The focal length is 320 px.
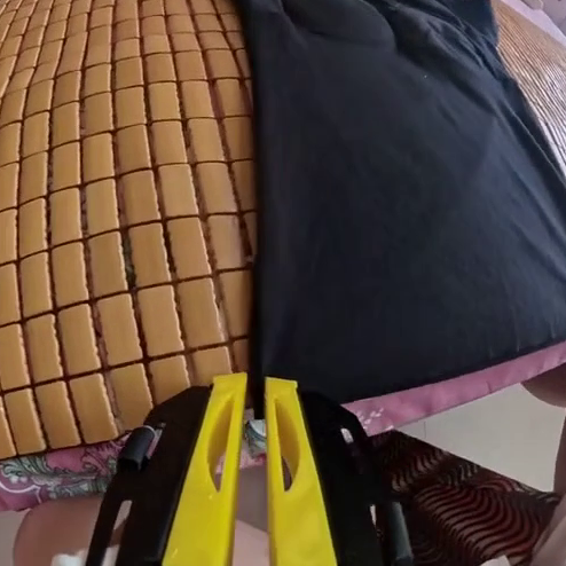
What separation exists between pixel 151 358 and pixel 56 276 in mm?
87

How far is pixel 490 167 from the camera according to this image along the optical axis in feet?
0.977

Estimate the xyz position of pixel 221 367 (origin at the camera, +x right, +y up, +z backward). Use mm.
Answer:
(-38, -51, -194)

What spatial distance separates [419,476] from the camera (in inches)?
18.54

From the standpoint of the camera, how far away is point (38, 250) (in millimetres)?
188

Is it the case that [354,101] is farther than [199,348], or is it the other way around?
[354,101]

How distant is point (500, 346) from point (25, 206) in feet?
1.298

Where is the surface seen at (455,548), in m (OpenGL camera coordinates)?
(0.243, -0.328, -0.295)

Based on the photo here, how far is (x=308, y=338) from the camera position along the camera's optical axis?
0.201m

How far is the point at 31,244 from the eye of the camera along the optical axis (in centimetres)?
18.8

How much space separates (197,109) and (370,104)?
0.482ft

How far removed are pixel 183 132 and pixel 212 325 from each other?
154 millimetres

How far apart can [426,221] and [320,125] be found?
112 mm

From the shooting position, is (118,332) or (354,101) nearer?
(118,332)

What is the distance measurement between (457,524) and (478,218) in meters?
0.391

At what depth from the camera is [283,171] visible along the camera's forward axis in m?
0.230

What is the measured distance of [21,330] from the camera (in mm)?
172

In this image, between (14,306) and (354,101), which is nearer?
(14,306)

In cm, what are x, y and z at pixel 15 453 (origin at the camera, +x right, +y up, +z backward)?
(-18.3, -10.2, -15.0)

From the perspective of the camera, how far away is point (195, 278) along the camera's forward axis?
8.14 inches

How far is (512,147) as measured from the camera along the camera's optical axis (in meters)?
0.324
